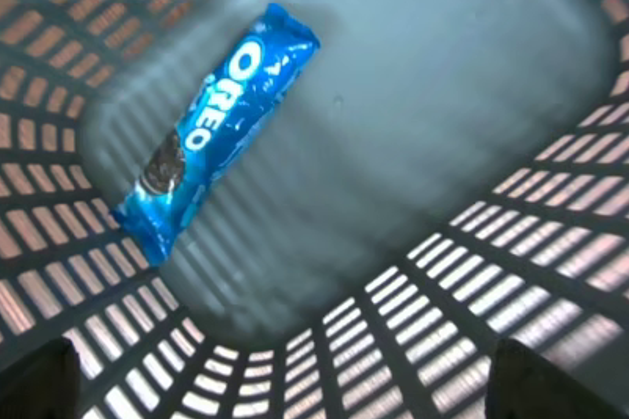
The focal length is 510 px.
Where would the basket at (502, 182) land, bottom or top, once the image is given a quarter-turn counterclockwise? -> top
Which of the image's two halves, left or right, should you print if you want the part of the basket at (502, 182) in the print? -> right
